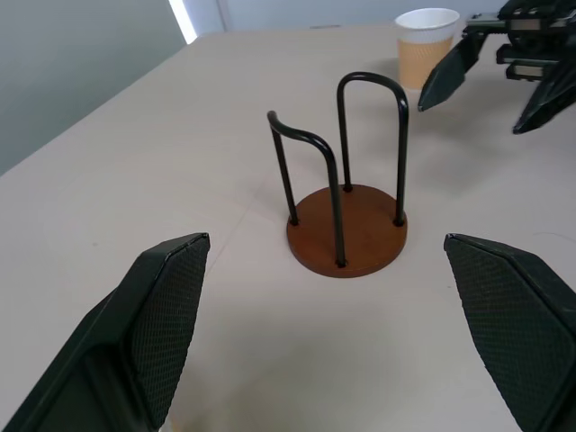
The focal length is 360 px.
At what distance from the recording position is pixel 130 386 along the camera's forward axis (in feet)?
0.202

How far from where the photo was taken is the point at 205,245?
0.103 m

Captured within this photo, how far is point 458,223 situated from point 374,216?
2.81 inches

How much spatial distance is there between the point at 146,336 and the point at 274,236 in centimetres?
26.1

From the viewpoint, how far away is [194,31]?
0.962 metres

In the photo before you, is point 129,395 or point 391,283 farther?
point 391,283

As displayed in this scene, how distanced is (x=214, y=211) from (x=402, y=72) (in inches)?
11.95

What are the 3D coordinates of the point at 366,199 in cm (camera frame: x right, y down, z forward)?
(7.1, -1.6, 32.2)

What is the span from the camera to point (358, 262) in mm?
277

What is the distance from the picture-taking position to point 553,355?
62mm

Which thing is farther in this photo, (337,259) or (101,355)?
(337,259)

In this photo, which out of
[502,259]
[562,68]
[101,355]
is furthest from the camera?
[562,68]

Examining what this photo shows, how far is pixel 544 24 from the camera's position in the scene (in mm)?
225

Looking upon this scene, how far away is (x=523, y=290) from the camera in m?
0.070

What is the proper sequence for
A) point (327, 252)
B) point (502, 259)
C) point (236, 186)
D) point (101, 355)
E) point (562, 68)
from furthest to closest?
point (236, 186), point (327, 252), point (562, 68), point (502, 259), point (101, 355)

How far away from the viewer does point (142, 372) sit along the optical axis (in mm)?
63

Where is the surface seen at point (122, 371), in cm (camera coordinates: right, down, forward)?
(-2.8, 2.6, 6.0)

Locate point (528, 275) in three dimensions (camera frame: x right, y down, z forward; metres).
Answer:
(0.049, 0.012, 0.071)

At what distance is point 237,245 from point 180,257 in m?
0.246

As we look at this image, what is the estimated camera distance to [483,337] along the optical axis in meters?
0.085

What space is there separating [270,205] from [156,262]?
0.282 metres

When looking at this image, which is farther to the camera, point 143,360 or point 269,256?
point 269,256

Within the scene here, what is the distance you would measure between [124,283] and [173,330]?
1.5 centimetres
